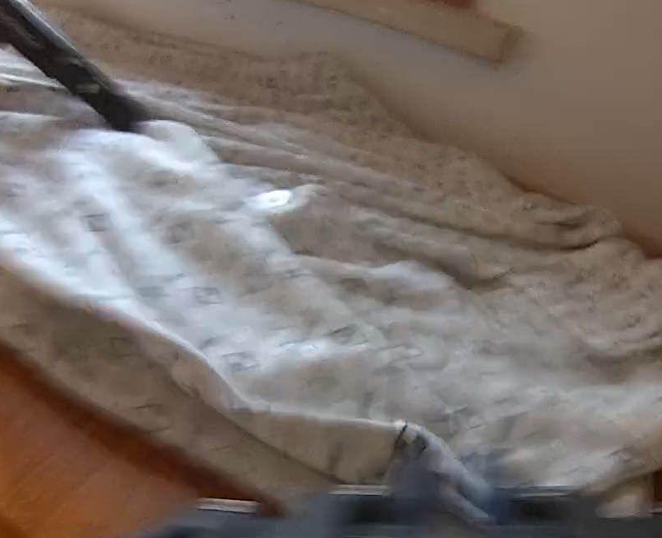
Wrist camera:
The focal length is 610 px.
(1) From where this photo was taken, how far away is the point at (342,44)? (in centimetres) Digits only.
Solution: 43.7
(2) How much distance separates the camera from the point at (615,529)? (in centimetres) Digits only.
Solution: 7.2
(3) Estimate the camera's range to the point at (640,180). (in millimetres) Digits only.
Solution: 404
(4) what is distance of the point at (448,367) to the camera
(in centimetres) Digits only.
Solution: 21.3
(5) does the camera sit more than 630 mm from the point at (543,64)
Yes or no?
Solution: no
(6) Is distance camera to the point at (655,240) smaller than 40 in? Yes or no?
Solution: yes
